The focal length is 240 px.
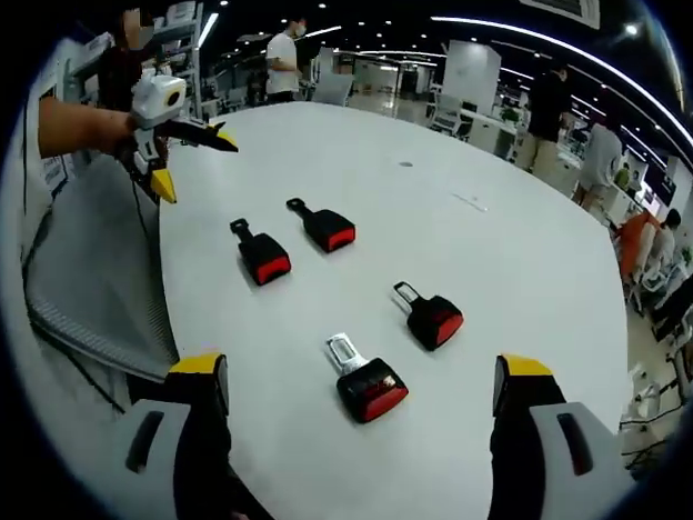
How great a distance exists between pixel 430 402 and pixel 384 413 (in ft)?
0.167

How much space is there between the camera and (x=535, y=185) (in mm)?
893

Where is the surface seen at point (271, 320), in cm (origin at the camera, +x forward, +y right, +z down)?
(26.3, -8.9, 7.2)

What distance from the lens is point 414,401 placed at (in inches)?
8.00

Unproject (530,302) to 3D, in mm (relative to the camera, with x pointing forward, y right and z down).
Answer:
(315, 321, 75)

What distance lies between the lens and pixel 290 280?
31.2 centimetres

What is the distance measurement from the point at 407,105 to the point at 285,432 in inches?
237.15

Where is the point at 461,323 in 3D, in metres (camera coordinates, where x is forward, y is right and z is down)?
(0.259, 0.142, 0.079)

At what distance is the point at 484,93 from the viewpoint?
10.167 ft

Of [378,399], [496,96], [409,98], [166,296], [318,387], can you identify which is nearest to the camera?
[378,399]

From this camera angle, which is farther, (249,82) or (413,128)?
(249,82)

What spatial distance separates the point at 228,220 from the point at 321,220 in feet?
0.620

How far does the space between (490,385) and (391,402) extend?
0.438ft

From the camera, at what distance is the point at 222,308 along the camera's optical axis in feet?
0.871

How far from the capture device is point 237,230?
1.225 feet

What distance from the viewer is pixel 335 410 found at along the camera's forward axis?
0.634 ft

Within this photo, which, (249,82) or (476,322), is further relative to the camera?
(249,82)

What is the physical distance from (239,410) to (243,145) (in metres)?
0.904

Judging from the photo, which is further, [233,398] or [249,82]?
[249,82]

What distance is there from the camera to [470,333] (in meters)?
0.268

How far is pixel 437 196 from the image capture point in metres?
0.563

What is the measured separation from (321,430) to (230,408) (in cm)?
9.2

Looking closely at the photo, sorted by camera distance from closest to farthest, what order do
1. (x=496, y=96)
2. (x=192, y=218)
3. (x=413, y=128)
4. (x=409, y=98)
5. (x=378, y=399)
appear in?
(x=378, y=399) < (x=192, y=218) < (x=413, y=128) < (x=496, y=96) < (x=409, y=98)
